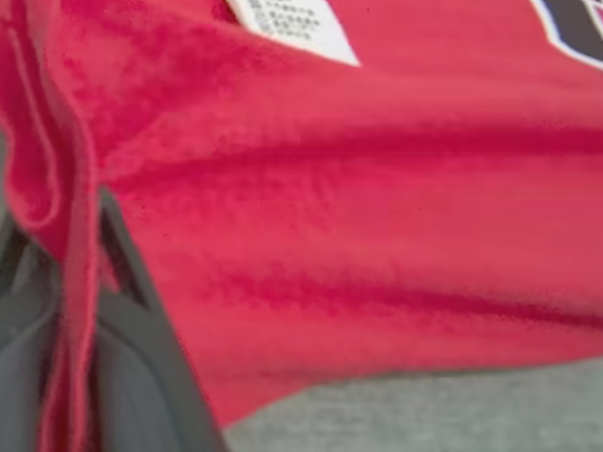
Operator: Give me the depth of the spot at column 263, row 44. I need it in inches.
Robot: 5.4 in
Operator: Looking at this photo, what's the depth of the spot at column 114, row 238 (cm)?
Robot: 8.9 cm
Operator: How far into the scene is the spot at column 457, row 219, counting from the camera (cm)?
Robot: 14.9 cm
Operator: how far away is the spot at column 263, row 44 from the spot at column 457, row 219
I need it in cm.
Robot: 5.1 cm
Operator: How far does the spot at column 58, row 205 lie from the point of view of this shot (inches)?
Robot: 3.6 in
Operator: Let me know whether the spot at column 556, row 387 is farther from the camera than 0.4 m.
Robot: no
